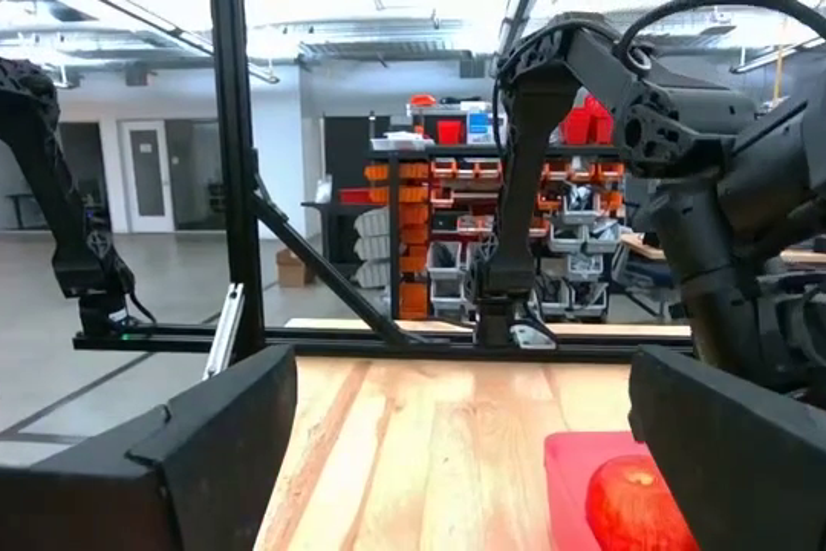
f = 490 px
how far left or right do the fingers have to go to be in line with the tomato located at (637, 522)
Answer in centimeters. Roughly 12.1 centimeters to the right.
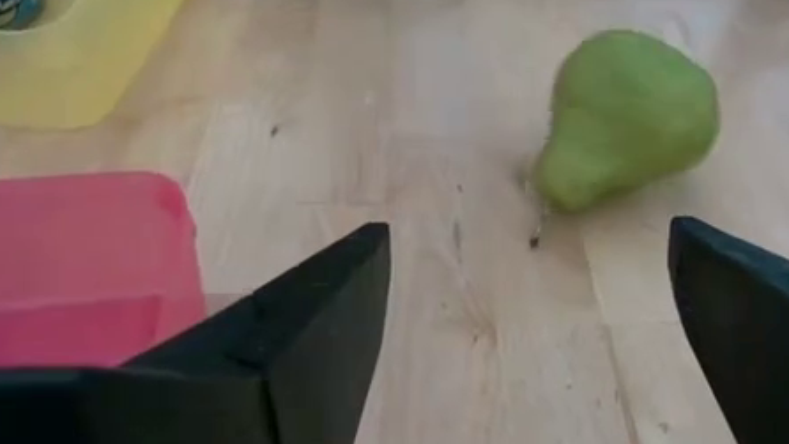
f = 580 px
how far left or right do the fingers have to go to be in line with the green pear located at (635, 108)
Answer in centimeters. Roughly 6.3 centimeters to the right.
